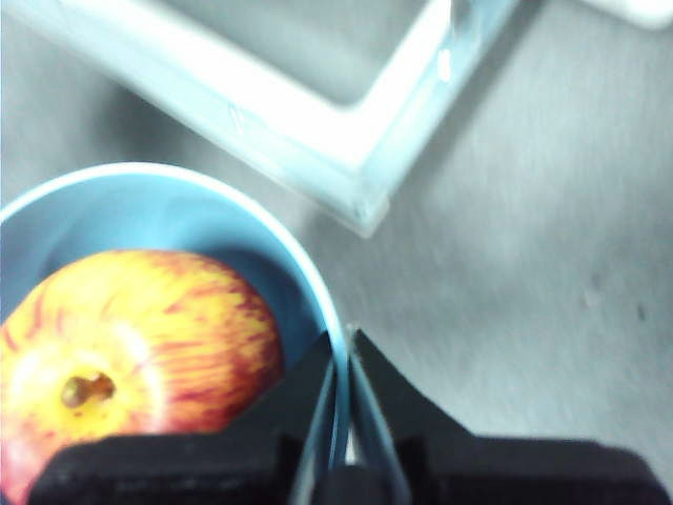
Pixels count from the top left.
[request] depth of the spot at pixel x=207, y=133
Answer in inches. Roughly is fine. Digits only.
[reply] 11
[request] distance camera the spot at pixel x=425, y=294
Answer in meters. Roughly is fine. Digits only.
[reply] 0.25
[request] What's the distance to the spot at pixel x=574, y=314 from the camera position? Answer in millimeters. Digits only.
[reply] 236
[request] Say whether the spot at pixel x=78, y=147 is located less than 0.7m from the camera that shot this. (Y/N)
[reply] Y
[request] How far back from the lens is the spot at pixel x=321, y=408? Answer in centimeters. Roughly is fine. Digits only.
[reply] 9
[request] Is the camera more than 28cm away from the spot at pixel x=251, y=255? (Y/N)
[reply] N
